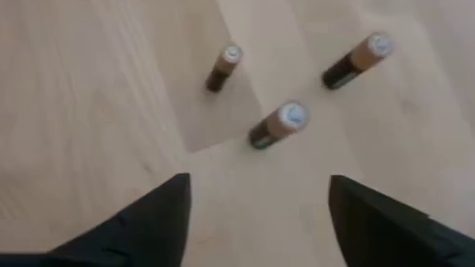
To touch the copper-coloured battery at (230, 58) and then the small battery at (372, 51), should the gripper travel to the left or right?
(a) right
(b) left
Answer: a
After a 180-degree roll of the camera about its lens axis, is the small battery at (372, 51) pictured to the left or right of the copper-coloured battery at (230, 58)?
(a) right
(b) left
Answer: b
